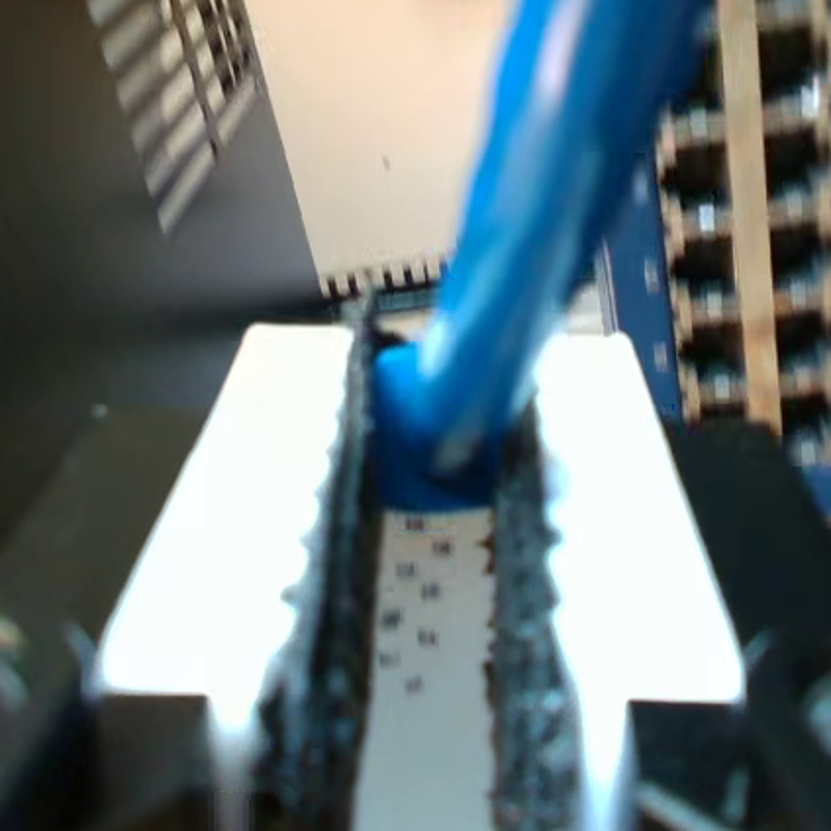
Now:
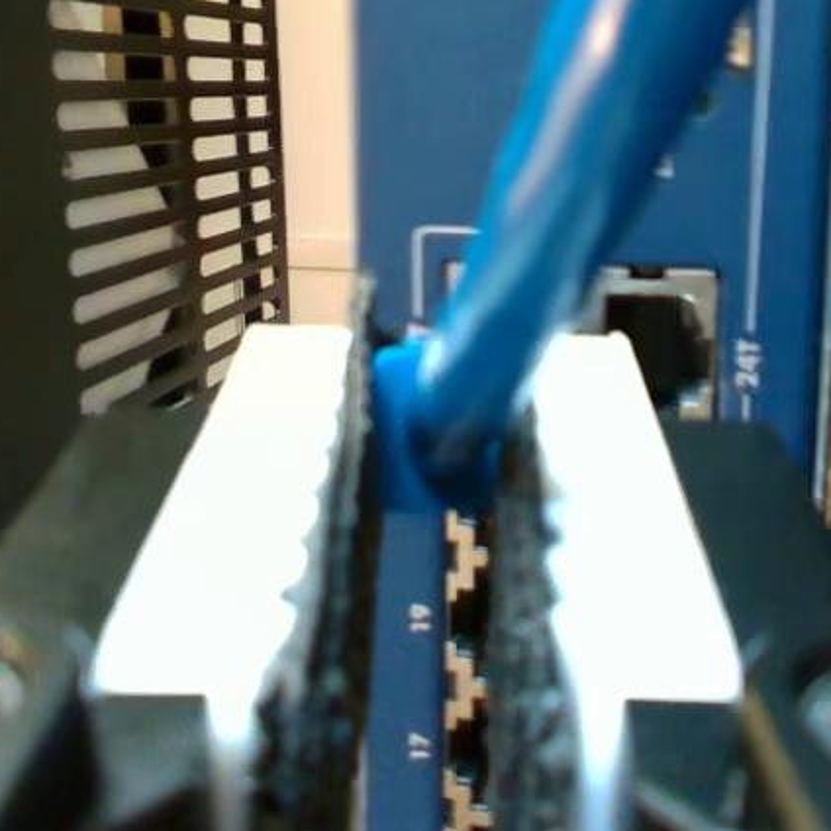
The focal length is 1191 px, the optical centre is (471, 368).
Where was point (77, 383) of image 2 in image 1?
[137, 171]
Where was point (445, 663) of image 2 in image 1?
[668, 302]
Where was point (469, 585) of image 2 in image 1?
[679, 246]
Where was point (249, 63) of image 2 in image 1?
out of view
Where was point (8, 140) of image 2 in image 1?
out of view
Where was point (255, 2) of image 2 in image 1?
out of view
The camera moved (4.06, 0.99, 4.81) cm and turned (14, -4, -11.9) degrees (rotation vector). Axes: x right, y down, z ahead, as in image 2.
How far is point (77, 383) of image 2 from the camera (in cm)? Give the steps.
Same point in image 1: (137, 171)
Lens distortion: small
Corrected for the turn = (137, 171) rotated by (-14, 4, 11.9) degrees = (246, 409)
Shift in x = 246 − 77 = 169 px
Pixels from centre = 246 − 471 = -225 px
Depth = (focal length × move right − pixels from centre × move ahead) / shift = (1191 × 4.06 − (-225) × 4.81) / 169 = (4835.46 − (-1082.25)) / 169 = 5917.71 / 169 = 35.0 cm
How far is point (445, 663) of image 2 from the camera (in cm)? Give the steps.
Same point in image 1: (668, 302)
Lens distortion: small
Corrected for the turn = (668, 302) rotated by (-14, 4, 11.9) degrees = (738, 648)
Shift in x = 738 − 445 = 293 px
Pixels from centre = 738 − 471 = 267 px
Depth = (focal length × move right − pixels from centre × move ahead) / shift = (1191 × 4.06 − 267 × 4.81) / 293 = (4835.46 − 1284.27) / 293 = 3551.19 / 293 = 12.1 cm
